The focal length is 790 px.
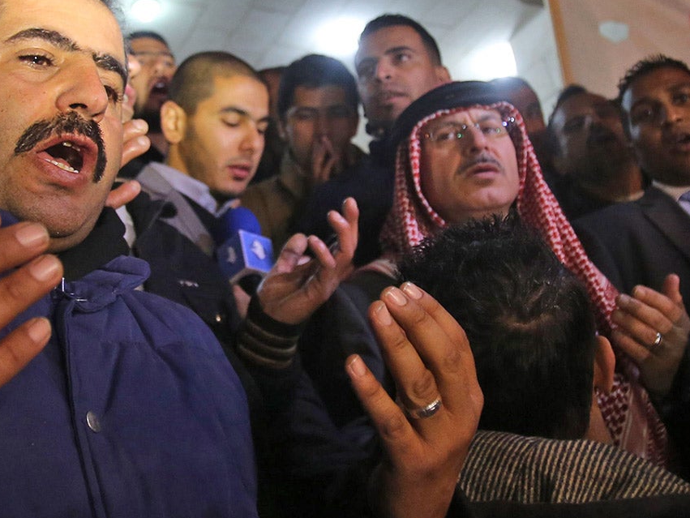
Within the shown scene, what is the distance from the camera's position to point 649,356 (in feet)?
6.00

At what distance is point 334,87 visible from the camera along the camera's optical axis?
364cm

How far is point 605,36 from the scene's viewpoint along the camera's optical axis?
4.50 meters

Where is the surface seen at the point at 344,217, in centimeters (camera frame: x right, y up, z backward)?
(0, 11, -189)

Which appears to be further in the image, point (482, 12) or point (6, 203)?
point (482, 12)

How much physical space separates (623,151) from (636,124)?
172 millimetres

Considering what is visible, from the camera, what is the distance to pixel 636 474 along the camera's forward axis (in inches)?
48.8

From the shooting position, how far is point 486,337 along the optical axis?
1.46m

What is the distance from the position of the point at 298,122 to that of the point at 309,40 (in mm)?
3223

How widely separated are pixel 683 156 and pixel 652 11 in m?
2.04

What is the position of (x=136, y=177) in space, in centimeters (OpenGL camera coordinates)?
(-74, 30, -278)

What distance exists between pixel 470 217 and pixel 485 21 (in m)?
4.34

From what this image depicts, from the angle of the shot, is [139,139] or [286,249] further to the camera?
[286,249]

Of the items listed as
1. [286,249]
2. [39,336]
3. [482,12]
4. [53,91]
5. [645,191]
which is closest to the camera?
[39,336]

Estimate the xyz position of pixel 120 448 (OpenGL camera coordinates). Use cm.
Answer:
(-30, -24, -109)

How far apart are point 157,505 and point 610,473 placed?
0.67 meters

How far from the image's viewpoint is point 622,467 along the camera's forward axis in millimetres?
1256

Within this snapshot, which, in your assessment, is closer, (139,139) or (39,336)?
(39,336)

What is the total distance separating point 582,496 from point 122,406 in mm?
685

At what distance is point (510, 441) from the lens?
137cm

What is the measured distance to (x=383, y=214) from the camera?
271 centimetres

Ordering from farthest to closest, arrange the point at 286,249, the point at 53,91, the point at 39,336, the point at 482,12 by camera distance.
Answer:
the point at 482,12, the point at 286,249, the point at 53,91, the point at 39,336

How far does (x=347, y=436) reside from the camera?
61.6 inches
